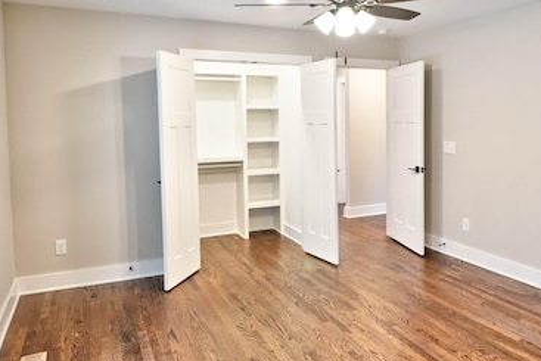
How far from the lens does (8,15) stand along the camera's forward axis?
4048mm

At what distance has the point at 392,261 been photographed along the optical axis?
185 inches

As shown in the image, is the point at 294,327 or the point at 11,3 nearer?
the point at 294,327

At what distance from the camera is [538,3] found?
3501mm

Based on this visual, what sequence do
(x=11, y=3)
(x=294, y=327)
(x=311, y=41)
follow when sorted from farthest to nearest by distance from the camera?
1. (x=311, y=41)
2. (x=11, y=3)
3. (x=294, y=327)

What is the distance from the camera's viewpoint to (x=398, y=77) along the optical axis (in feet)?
16.4

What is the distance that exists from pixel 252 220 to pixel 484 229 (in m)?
3.07

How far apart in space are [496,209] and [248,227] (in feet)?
10.1

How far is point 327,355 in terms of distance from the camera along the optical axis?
297cm

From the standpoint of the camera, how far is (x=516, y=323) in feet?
10.5

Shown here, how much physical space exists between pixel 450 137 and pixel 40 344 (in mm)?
4054

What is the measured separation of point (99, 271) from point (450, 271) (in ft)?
11.0

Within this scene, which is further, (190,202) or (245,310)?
(190,202)

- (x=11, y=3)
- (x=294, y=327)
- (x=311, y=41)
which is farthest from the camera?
(x=311, y=41)

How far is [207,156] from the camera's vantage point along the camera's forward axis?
5.94 meters

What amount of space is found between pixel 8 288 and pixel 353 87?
4905 millimetres

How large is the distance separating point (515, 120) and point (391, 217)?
2.03 meters

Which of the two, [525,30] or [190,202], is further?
[190,202]

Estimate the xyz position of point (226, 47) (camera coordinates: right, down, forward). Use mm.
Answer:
(-448, -1403, 4671)

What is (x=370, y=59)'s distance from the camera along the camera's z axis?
17.3 feet

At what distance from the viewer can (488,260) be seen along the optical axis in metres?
4.33

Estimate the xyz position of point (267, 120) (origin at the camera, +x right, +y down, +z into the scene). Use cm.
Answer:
(-2, -85, 617)

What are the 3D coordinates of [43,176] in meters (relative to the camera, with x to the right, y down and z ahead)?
(-1.99, -0.06, 4.29)
